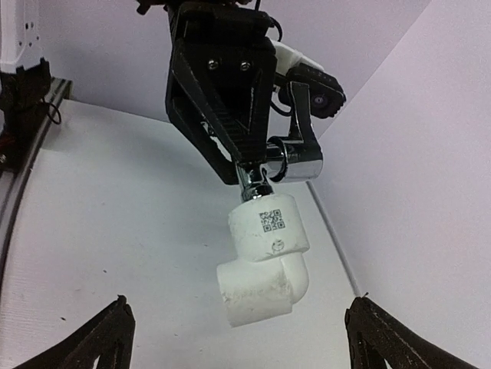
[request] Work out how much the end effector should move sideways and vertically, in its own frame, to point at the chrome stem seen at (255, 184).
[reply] Right by 0.6 cm, up by 2.6 cm.
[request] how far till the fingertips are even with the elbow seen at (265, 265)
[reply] Roughly 2.7 cm.
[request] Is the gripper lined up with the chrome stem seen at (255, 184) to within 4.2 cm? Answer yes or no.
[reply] Yes.
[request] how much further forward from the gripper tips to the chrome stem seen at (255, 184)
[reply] Roughly 6.3 cm.
